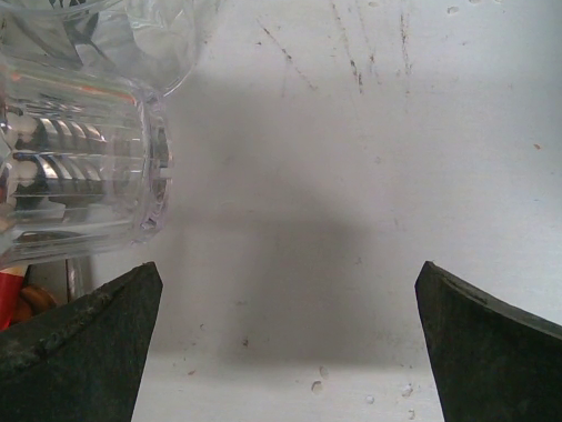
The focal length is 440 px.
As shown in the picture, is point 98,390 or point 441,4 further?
point 441,4

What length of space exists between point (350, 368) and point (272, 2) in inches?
7.15

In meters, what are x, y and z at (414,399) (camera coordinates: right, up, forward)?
(0.052, -0.073, 0.167)

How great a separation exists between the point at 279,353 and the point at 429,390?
0.196ft

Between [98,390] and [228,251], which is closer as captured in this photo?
[98,390]

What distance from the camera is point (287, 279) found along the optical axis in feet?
0.60

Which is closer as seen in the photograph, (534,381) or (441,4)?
(534,381)

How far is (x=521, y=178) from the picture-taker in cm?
19.1

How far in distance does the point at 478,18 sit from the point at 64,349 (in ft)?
0.74

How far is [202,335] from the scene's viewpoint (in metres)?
0.18

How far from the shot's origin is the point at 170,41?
206mm

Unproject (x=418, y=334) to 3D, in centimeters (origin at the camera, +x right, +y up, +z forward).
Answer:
(5.5, -5.0, 17.4)

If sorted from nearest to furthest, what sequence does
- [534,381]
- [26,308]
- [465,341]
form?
[534,381], [465,341], [26,308]

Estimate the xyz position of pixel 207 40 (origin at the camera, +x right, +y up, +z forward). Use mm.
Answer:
(-38, 87, 223)

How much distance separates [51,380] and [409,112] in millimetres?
179

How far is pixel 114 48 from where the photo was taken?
19.2cm

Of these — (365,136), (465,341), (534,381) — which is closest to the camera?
(534,381)

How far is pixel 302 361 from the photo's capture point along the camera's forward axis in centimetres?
17.4

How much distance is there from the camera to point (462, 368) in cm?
10.8

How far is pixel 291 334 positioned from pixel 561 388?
0.11 m

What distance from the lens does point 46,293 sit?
7.05 inches

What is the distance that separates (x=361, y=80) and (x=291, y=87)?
0.03 metres

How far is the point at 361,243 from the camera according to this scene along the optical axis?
18.7 cm
